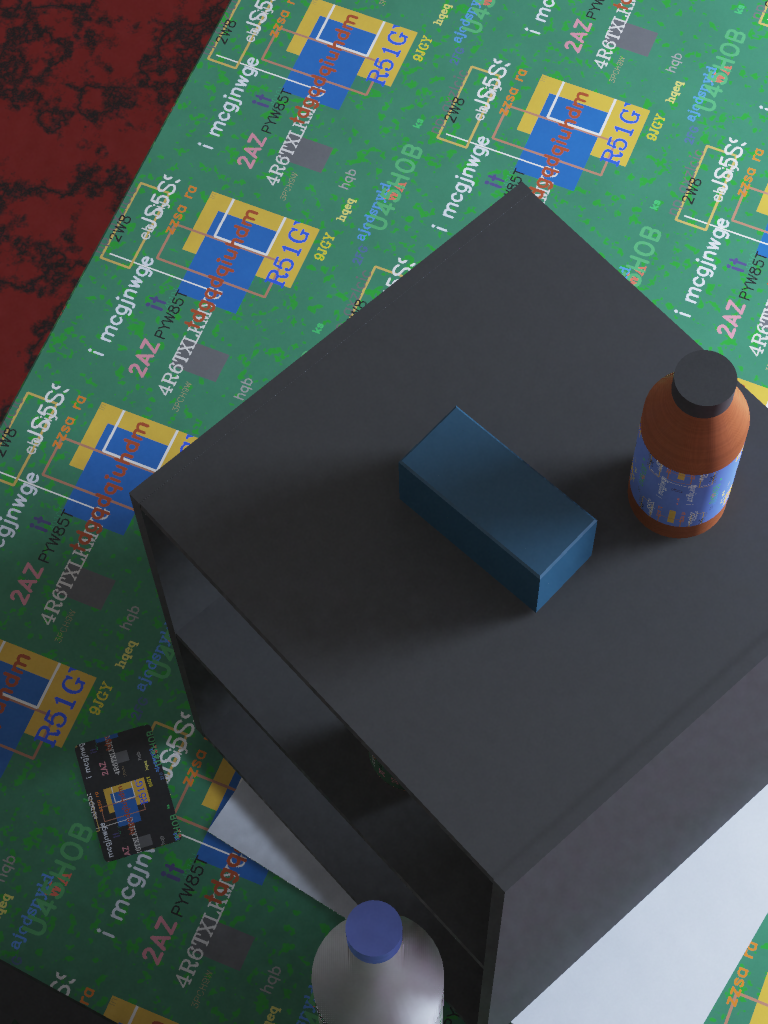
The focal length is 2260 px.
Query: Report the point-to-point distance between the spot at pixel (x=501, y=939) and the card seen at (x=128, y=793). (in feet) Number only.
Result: 1.3
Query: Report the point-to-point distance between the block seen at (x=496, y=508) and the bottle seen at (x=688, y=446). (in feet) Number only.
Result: 0.3
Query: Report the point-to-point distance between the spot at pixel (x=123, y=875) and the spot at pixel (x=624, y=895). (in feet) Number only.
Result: 1.1
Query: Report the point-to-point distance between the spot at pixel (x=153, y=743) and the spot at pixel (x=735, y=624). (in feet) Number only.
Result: 1.7
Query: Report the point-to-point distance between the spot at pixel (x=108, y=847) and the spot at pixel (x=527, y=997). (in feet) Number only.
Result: 1.0
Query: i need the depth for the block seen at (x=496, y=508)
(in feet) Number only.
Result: 3.7
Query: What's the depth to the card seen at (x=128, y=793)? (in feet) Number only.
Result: 5.0
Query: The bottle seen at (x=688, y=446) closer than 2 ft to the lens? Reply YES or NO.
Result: NO
